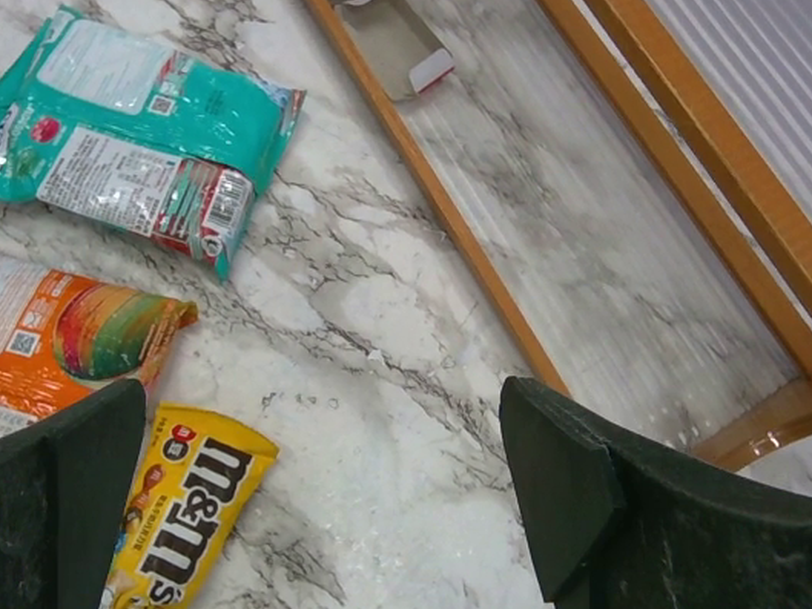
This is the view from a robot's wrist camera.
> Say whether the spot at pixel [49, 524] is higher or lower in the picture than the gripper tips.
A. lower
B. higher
A
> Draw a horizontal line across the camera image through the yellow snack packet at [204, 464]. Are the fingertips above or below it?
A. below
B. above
B
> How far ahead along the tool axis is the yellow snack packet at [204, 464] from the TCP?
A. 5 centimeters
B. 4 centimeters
A
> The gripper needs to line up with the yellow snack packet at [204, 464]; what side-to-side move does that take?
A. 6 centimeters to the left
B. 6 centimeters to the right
A
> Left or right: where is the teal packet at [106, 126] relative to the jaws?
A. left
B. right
A
